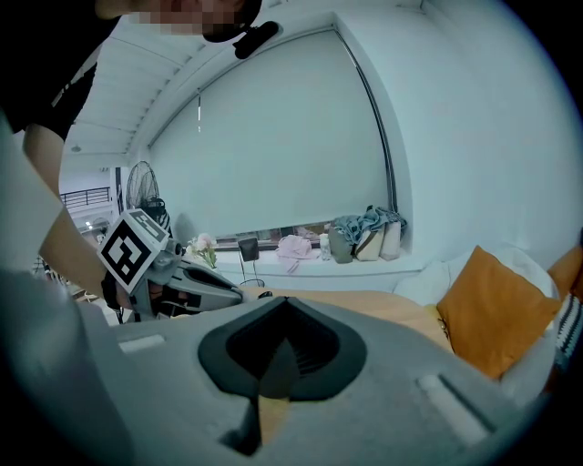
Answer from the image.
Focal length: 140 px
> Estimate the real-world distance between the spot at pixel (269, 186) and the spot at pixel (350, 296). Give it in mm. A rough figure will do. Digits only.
932
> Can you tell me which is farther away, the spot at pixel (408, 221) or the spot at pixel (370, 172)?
spot at pixel (370, 172)
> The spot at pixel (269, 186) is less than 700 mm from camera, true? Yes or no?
no
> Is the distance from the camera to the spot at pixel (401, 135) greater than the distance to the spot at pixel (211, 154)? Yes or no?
no
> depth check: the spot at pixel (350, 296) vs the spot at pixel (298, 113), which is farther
spot at pixel (298, 113)
